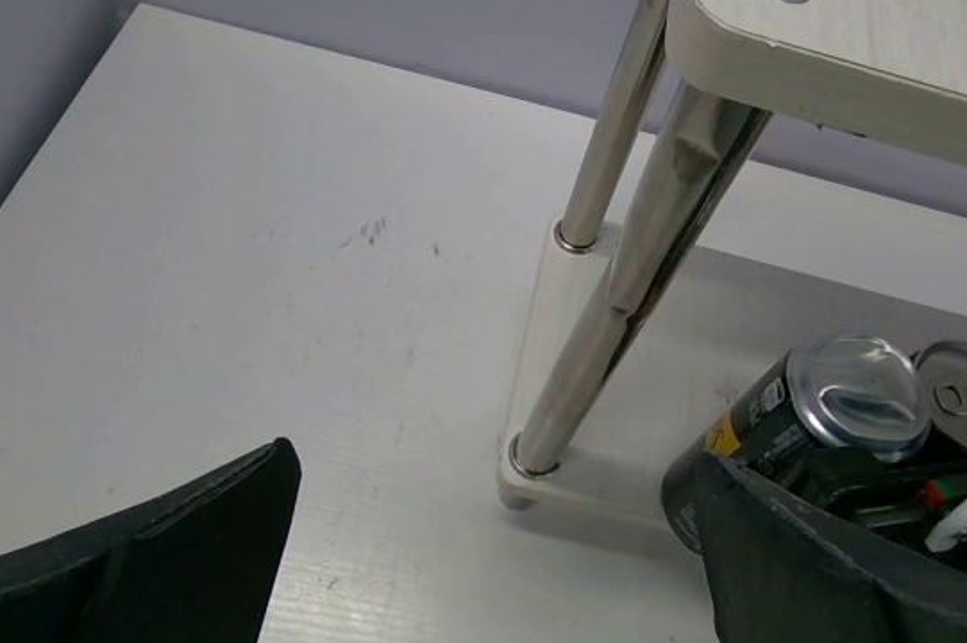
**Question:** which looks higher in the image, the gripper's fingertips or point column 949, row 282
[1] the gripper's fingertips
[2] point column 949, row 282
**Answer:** [2] point column 949, row 282

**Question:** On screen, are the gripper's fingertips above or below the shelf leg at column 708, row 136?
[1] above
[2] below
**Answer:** [2] below

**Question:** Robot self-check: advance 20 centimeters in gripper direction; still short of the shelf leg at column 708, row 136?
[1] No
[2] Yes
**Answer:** [1] No

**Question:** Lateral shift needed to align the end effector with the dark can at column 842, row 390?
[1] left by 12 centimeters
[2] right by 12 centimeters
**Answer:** [2] right by 12 centimeters

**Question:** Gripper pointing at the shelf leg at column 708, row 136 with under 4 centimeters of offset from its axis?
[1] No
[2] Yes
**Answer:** [1] No

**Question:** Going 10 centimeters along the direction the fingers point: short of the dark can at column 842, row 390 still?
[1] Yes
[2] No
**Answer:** [2] No

